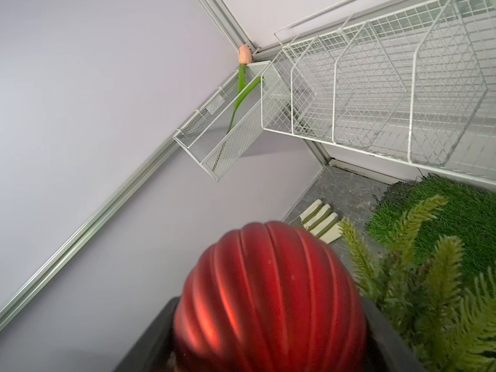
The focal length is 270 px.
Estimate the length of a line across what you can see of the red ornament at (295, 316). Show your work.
Actual size ≈ 5.0 cm
Edge pixels: (174, 316), (363, 316)
Size in pixels = 363 − 174 = 189 px
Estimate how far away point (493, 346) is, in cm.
14.5
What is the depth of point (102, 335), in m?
0.690
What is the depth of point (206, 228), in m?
0.771
